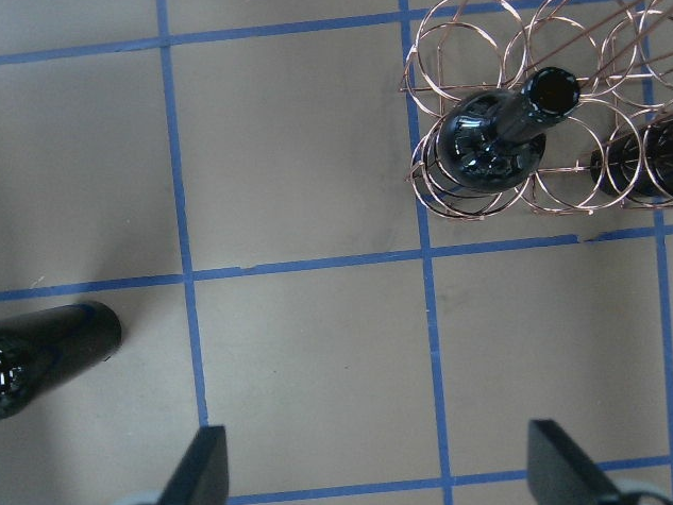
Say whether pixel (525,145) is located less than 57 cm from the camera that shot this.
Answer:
yes
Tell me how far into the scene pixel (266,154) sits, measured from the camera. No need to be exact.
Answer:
~50 cm
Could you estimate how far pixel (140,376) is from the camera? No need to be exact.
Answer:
~51 cm
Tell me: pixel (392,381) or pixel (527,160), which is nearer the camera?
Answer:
pixel (527,160)
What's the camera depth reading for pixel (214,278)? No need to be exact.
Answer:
~51 cm
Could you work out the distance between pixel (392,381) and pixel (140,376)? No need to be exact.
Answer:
~26 cm
